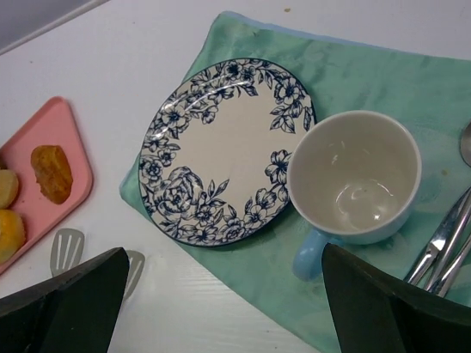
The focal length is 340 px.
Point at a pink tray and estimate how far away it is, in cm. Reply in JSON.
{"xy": [51, 126], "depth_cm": 55.4}
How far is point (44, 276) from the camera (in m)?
0.474
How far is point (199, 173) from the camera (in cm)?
38.1
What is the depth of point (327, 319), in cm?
28.9
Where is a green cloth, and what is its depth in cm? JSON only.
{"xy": [434, 94], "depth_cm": 29.1}
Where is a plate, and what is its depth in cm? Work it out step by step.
Pixel: (220, 141)
Edge pixels: (193, 244), (252, 59)
Size in pixels = sqrt((252 - 193)^2 + (244 - 59)^2) = 194 px
True size: about 21.1 cm
Depth = focal length * true size / size in pixels = 340 * 21.1 / 194 = 37.0 cm
